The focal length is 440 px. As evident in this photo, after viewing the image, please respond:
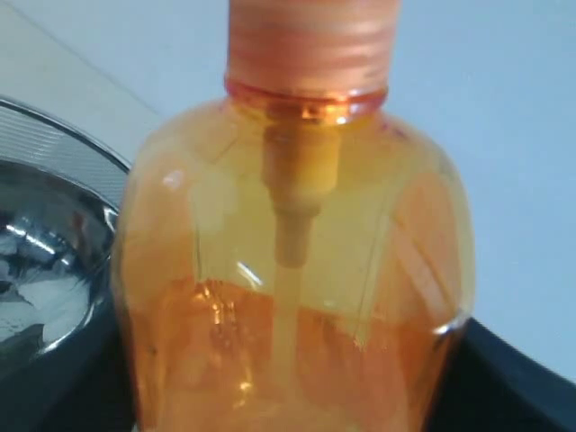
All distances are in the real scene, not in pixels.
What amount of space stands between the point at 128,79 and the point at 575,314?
560 mm

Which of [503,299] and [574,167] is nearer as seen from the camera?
[574,167]

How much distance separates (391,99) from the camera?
44.7 centimetres

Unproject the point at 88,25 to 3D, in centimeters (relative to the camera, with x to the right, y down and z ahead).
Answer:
(-24.2, -21.1, 54.7)

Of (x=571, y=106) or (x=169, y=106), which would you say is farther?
(x=169, y=106)

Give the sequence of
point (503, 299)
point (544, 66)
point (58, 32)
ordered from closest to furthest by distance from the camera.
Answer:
point (544, 66) < point (503, 299) < point (58, 32)

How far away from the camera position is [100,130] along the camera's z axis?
1.495ft

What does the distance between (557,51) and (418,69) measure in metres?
0.115

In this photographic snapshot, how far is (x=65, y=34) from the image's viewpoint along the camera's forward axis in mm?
565

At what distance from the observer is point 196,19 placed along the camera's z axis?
49.3 centimetres

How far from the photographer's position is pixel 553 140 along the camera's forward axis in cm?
40.5

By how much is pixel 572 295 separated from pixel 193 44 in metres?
0.476

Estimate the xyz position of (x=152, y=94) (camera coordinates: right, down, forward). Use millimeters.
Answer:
(-164, -126, 544)

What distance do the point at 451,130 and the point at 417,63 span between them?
0.238 ft

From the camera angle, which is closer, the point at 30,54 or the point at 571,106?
the point at 571,106

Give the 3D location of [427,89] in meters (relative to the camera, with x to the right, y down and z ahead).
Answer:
(0.136, -0.105, 0.431)

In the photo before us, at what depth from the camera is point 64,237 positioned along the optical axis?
231 millimetres

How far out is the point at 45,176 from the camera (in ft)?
0.797

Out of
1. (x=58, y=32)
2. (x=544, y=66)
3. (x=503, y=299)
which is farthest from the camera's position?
(x=58, y=32)

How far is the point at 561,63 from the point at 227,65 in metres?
0.326

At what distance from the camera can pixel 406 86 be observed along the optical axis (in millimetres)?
438

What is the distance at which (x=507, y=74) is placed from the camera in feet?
1.321

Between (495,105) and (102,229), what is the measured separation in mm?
356
